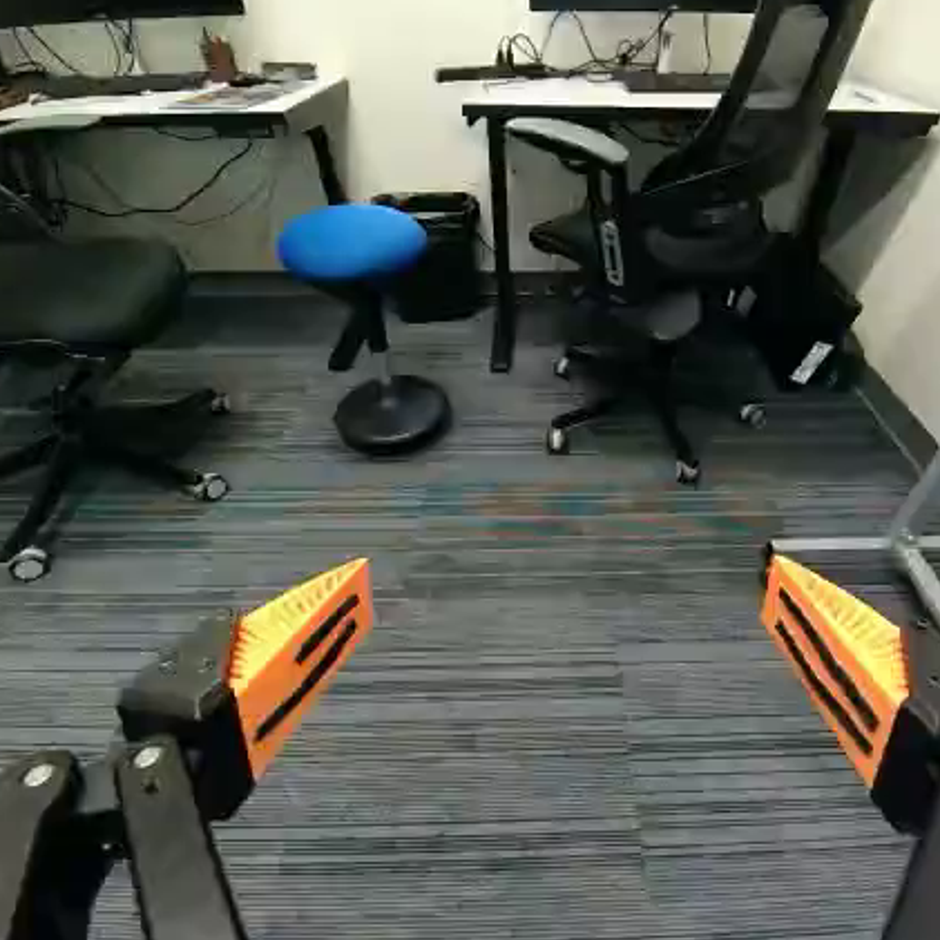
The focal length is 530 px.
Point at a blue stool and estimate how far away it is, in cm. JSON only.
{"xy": [342, 248], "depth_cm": 110.7}
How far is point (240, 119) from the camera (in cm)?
129.5
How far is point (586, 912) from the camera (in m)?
0.75
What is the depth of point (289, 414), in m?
1.61
